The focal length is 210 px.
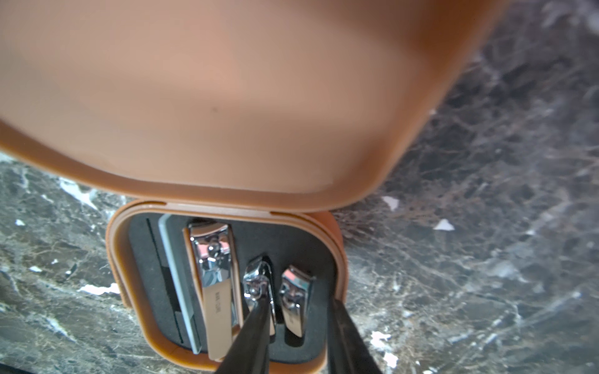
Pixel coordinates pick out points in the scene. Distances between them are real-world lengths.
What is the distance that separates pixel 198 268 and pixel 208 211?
2.8 centimetres

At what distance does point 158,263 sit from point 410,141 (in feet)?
0.414

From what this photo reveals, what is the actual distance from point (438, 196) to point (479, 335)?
0.318ft

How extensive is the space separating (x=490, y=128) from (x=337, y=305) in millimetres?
89

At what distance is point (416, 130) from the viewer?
0.271 feet

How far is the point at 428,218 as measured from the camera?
9.8cm

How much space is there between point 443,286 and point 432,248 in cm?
2.6

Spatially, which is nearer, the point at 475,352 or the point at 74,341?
the point at 475,352

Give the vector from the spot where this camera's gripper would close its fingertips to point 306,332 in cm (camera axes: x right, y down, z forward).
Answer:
(0.5, 1.9, 1.7)

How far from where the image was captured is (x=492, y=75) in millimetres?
75

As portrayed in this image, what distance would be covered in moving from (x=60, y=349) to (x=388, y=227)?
10.49 inches

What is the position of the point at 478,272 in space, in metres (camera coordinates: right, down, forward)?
(0.094, 0.039, 0.108)

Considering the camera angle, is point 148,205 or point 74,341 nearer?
point 148,205

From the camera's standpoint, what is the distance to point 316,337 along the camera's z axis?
0.113 meters

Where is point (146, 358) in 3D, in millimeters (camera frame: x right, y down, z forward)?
(-119, 123, 165)

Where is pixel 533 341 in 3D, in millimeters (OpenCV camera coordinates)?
(141, 83, 124)

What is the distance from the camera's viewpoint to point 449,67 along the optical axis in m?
0.074

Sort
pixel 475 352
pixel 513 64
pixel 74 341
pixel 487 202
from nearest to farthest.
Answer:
pixel 513 64 < pixel 487 202 < pixel 475 352 < pixel 74 341

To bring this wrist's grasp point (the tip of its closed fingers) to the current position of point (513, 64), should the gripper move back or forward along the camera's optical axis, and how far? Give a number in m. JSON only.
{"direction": "back", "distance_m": 0.022}

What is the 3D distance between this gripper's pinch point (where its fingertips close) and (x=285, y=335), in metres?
0.031

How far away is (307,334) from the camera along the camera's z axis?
0.372ft

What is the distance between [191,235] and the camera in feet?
0.294

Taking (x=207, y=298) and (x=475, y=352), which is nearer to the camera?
(x=207, y=298)

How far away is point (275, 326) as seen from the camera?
11.2 cm

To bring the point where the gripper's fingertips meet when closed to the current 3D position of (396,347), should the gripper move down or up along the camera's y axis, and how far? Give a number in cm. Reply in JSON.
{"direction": "down", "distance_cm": 4.4}

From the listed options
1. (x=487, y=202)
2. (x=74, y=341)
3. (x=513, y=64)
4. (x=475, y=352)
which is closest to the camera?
(x=513, y=64)

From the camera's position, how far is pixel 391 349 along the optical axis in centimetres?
13.7
